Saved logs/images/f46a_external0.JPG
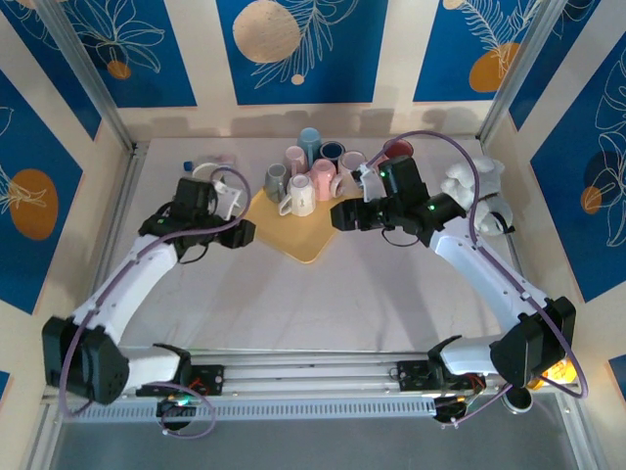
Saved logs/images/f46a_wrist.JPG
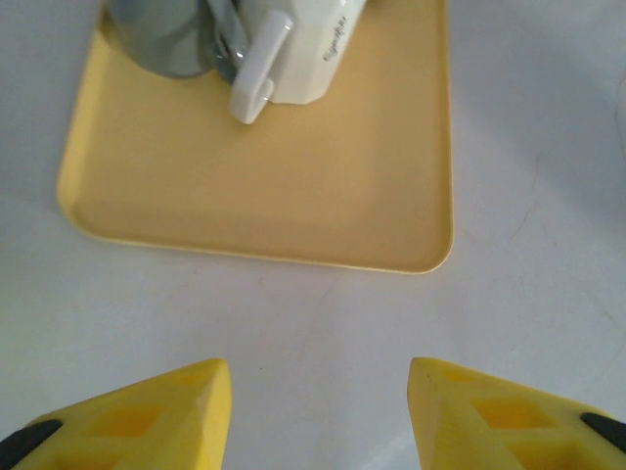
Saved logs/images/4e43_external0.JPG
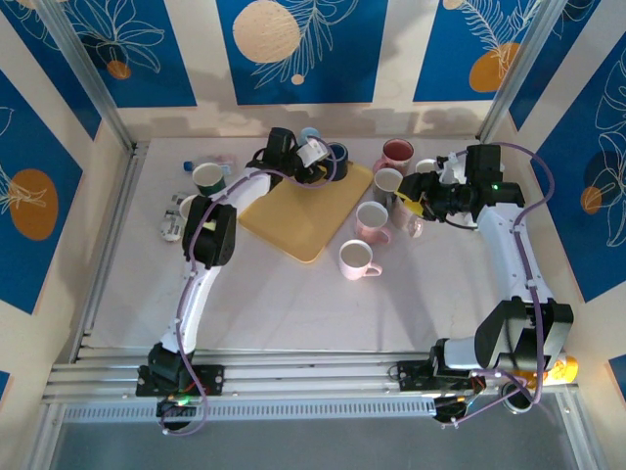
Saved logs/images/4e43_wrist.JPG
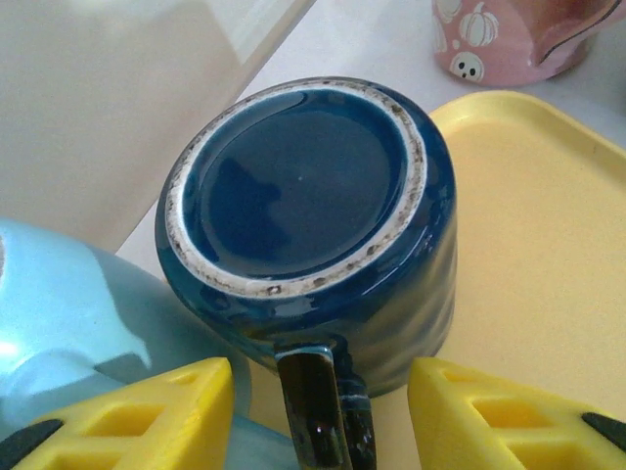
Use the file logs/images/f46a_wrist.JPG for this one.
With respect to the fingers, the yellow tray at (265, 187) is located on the left.
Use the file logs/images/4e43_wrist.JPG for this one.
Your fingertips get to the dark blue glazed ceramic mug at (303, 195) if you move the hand 0.4 centimeters to the left, 3.7 centimeters up and 2.6 centimeters forward.
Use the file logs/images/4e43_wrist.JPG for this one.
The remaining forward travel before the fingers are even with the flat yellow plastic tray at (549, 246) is 7.3 centimeters.
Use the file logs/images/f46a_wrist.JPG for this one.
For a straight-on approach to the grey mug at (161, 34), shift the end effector 9.6 centimeters to the left and 8.2 centimeters up.
